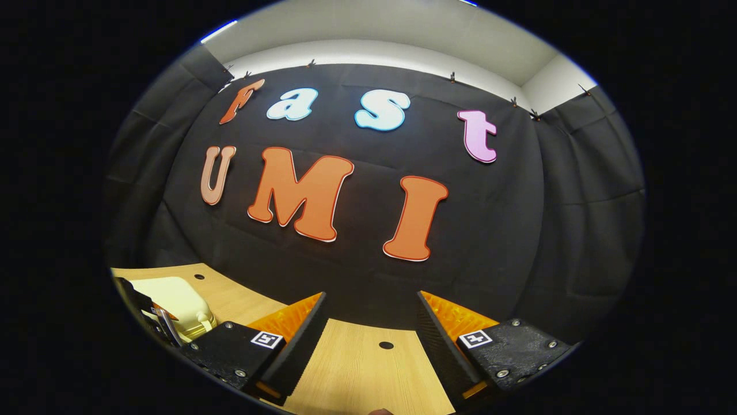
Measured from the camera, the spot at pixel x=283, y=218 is 0.597 m away.
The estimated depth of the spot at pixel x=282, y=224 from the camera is 0.597 m.
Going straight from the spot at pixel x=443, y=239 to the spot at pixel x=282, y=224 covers 0.561 m.
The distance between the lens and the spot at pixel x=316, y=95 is 0.615 m.
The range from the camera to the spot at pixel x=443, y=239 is 0.599 m.
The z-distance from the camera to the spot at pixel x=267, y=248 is 0.605 m.
